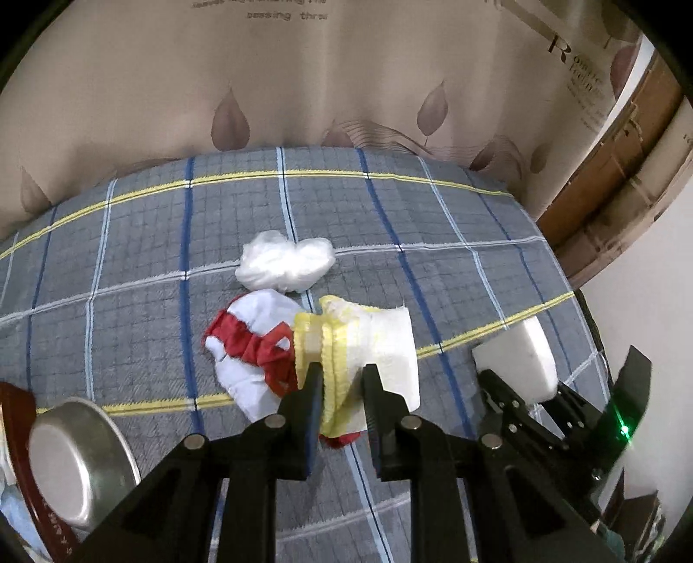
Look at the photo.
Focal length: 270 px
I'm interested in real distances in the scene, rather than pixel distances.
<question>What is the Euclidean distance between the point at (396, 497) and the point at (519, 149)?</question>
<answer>Approximately 575 millimeters.</answer>
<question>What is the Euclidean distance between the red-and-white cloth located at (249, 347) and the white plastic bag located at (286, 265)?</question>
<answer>Approximately 64 millimeters.</answer>
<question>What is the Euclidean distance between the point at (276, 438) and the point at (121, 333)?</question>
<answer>Approximately 190 millimeters.</answer>
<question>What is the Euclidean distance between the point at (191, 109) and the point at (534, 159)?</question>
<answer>Approximately 547 millimeters.</answer>
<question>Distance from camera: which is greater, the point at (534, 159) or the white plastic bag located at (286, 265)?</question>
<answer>The point at (534, 159).</answer>
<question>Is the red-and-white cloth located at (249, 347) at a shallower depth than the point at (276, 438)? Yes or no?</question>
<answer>No.</answer>
